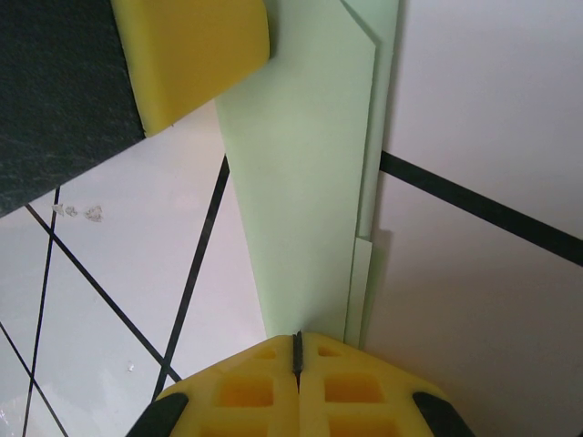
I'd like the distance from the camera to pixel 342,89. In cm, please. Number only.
8.1
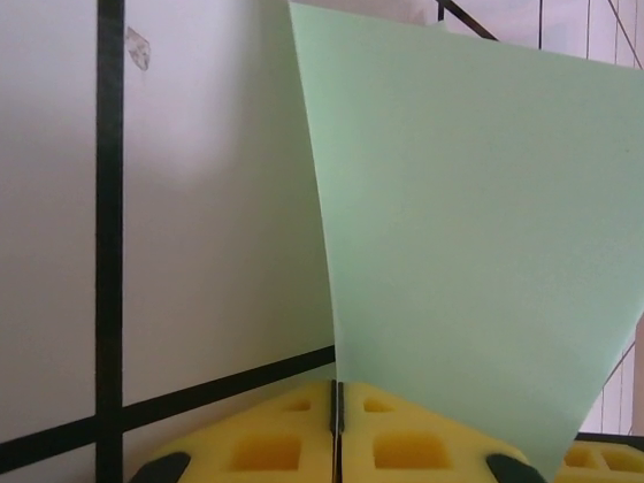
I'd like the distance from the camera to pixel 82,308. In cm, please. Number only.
6.4
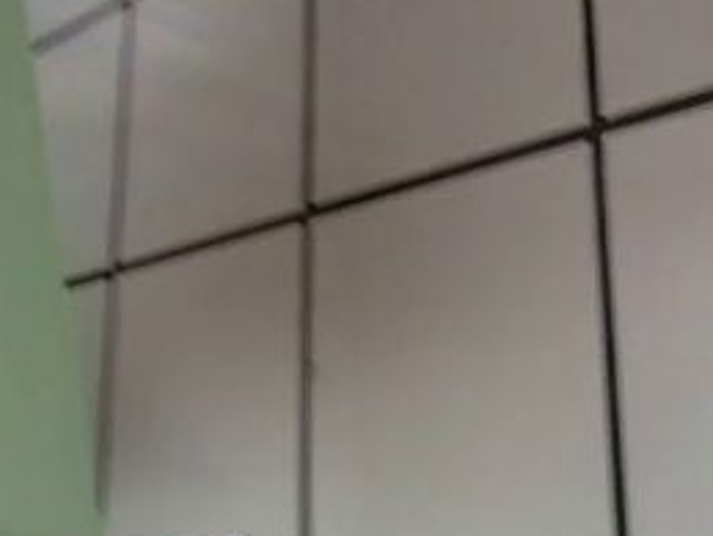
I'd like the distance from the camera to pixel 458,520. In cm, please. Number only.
25.4
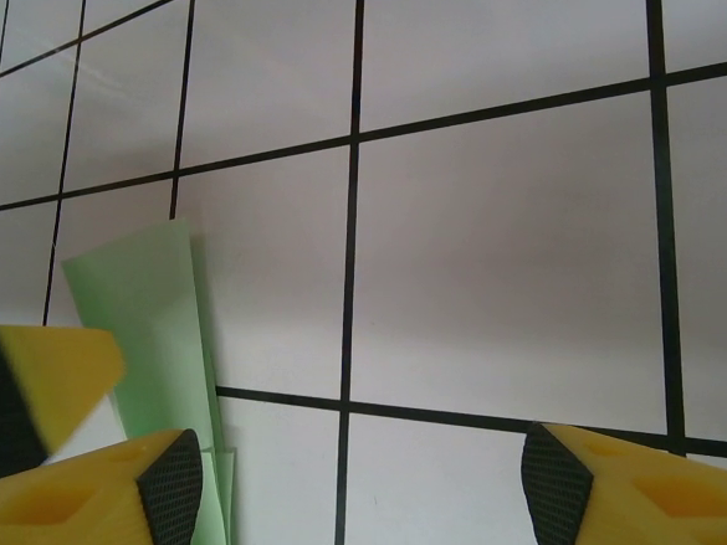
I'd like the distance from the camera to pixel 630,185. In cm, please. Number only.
14.2
